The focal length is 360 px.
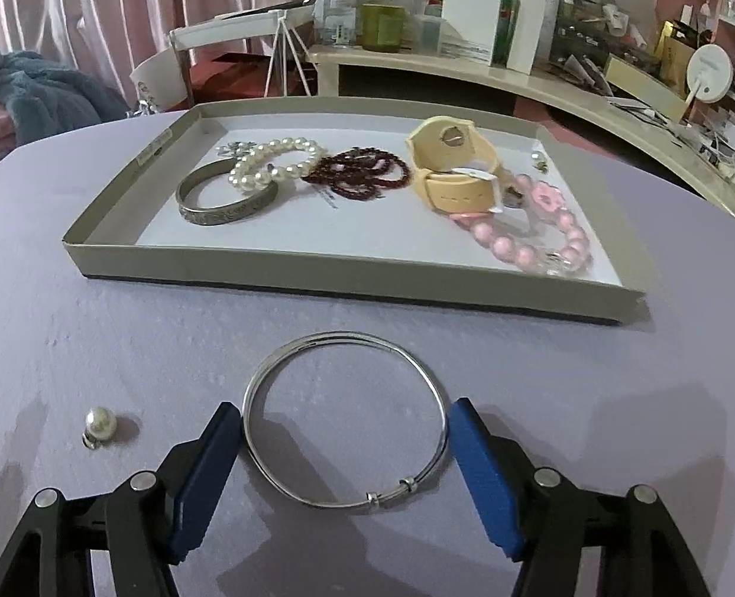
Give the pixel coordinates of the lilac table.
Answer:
[22,296]

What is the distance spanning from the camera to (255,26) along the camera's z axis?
1.499 feet

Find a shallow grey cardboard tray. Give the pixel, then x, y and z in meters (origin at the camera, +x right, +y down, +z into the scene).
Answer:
(347, 275), at (-0.008, -0.009, 0.147)

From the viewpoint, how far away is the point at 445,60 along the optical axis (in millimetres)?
560

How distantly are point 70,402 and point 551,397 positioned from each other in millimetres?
207

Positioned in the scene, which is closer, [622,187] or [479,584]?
[479,584]

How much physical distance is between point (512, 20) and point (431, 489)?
77.6cm

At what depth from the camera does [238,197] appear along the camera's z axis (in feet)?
0.686

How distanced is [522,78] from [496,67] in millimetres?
57

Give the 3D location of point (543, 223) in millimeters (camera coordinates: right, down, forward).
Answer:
(111, -48, 208)

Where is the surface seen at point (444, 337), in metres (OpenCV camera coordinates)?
(0.032, 0.016, 0.150)

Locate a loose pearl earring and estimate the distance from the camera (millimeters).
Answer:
(100,424), 106 millimeters

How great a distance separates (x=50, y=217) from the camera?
208 millimetres

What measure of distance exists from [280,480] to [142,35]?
1170 millimetres

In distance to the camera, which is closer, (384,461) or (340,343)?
(384,461)

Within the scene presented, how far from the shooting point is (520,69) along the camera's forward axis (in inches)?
22.77

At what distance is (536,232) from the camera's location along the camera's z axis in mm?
201

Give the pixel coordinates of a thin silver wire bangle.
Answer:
(347, 426)

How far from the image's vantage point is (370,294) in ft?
0.507

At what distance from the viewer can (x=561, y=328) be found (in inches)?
6.11

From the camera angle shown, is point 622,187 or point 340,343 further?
point 622,187
